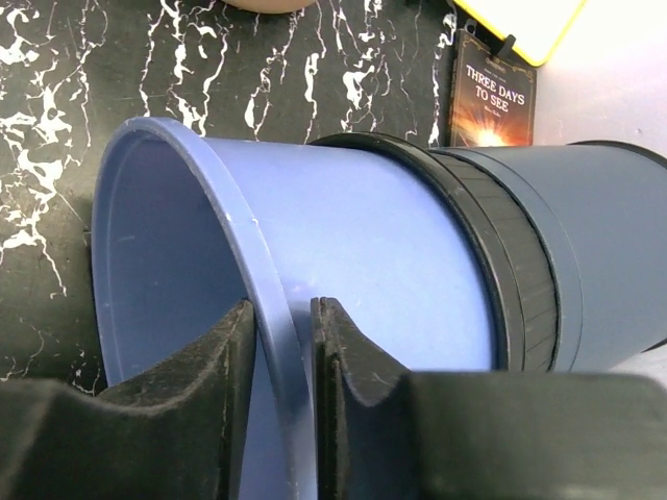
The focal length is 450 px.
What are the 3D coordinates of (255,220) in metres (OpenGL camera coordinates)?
(-0.024, 0.009, -0.141)

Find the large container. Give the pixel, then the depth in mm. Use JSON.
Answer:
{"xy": [367, 240], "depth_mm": 170}

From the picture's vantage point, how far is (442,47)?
0.57m

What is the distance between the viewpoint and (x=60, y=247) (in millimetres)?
307

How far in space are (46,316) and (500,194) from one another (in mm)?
299

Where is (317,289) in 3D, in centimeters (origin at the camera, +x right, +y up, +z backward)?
(-0.6, -1.3, -14.8)

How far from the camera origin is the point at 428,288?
0.585 feet

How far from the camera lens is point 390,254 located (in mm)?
173

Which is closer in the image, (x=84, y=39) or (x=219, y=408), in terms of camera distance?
(x=219, y=408)

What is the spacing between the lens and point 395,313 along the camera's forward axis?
0.17 m

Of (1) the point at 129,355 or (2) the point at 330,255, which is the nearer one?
(2) the point at 330,255

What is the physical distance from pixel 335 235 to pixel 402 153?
75 mm

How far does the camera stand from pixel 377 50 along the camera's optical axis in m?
0.50

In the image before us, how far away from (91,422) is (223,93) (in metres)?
0.39

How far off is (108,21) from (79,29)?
0.02m

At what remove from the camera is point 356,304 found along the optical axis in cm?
15.6

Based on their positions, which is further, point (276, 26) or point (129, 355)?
point (276, 26)

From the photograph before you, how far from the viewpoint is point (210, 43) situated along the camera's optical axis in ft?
1.26
